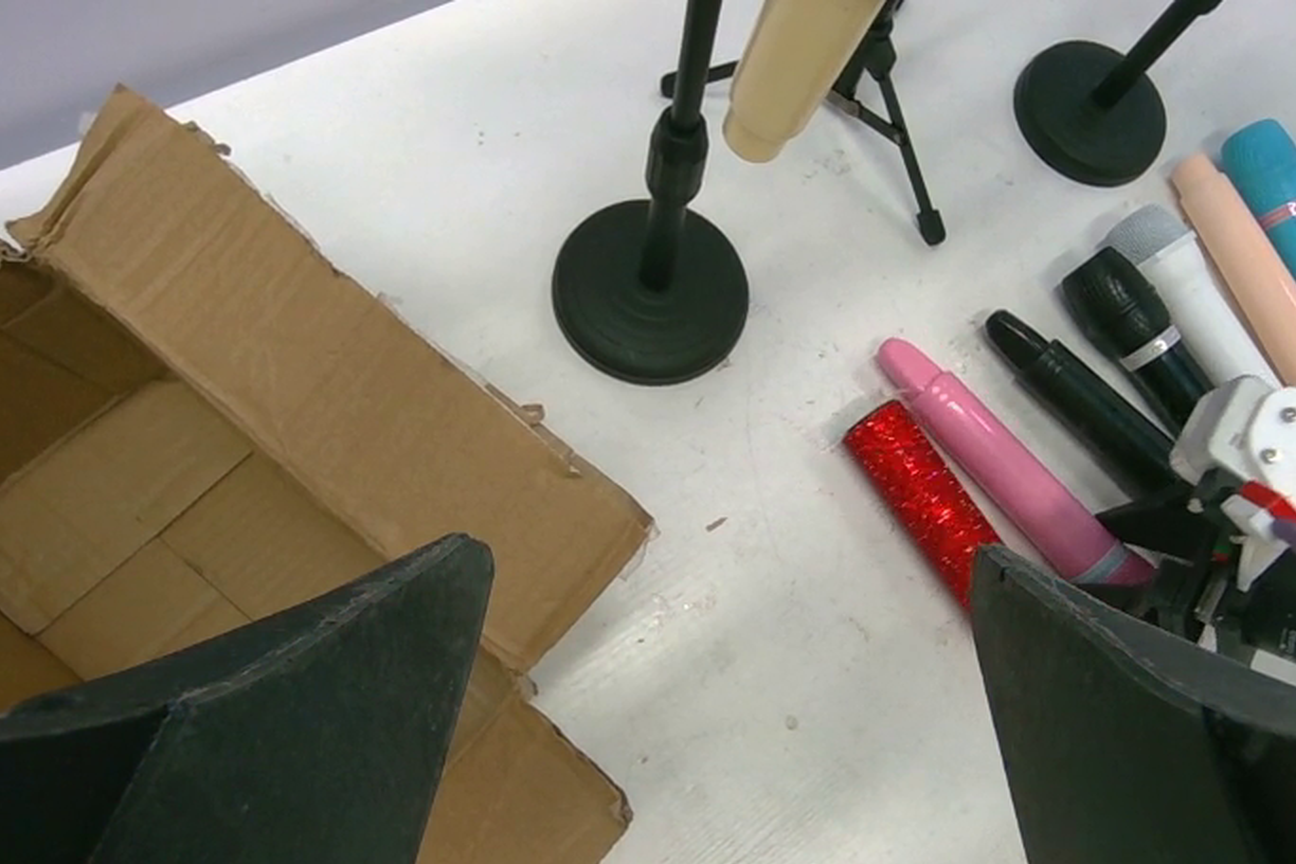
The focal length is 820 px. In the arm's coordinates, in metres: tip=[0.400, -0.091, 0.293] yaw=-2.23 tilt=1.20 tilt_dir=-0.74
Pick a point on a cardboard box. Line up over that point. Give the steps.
Cardboard box: at (270, 370)
Spot straight below the gripper: (631, 660)
Error right in the picture ≈ -0.134 m
Error up in the picture ≈ 0.082 m
Picture right, in the arm's axes = (cos(yaw), sin(yaw)) = (cos(-2.23), sin(-2.23)) = (-0.612, -0.790)
Picture up, in the arm's axes = (-sin(yaw), cos(yaw)) = (0.790, -0.612)
Move = error right × picture right + error up × picture up = -0.134 × (-0.612, -0.790) + 0.082 × (0.790, -0.612) = (0.147, 0.056) m
Target = tip + move = (0.400, -0.091) + (0.147, 0.056) = (0.547, -0.035) m
Distance to move = √(0.147² + 0.056²) = 0.157 m
Lined up before the move (within 0.02 m)? 0.157 ≥ 0.02, so no
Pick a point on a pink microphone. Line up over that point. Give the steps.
Pink microphone: at (1056, 522)
Spot straight below the gripper: (631, 660)
Error right in the picture ≈ 0.223 m
Error up in the picture ≈ 0.077 m
Picture right, in the arm's axes = (cos(yaw), sin(yaw)) = (cos(-2.23), sin(-2.23)) = (-0.612, -0.790)
Picture up, in the arm's axes = (-sin(yaw), cos(yaw)) = (0.790, -0.612)
Move = error right × picture right + error up × picture up = 0.223 × (-0.612, -0.790) + 0.077 × (0.790, -0.612) = (-0.076, -0.223) m
Target = tip + move = (0.400, -0.091) + (-0.076, -0.223) = (0.324, -0.314) m
Distance to move = √((-0.076)² + (-0.223)²) = 0.236 m
Lined up before the move (within 0.02 m)? 0.236 ≥ 0.02, so no
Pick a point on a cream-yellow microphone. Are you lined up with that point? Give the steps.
Cream-yellow microphone: at (806, 38)
Spot straight below the gripper: (631, 660)
Error right in the picture ≈ 0.029 m
Error up in the picture ≈ 0.169 m
Picture right, in the arm's axes = (cos(yaw), sin(yaw)) = (cos(-2.23), sin(-2.23)) = (-0.612, -0.790)
Picture up, in the arm's axes = (-sin(yaw), cos(yaw)) = (0.790, -0.612)
Move = error right × picture right + error up × picture up = 0.029 × (-0.612, -0.790) + 0.169 × (0.790, -0.612) = (0.116, -0.126) m
Target = tip + move = (0.400, -0.091) + (0.116, -0.126) = (0.516, -0.217) m
Distance to move = √(0.116² + (-0.126)²) = 0.171 m
Lined up (within 0.02 m)? 0.171 ≥ 0.02, so no
